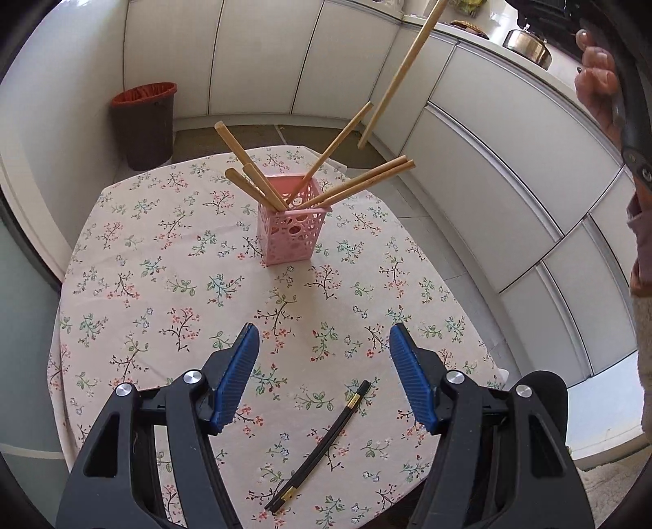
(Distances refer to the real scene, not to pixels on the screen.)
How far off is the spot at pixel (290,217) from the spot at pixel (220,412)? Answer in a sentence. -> The spot at pixel (220,412) and the spot at pixel (290,217) are 238 mm apart.
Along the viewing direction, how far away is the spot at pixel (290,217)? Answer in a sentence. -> The spot at pixel (290,217) appears at a camera distance of 279 mm.
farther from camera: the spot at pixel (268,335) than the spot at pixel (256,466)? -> yes
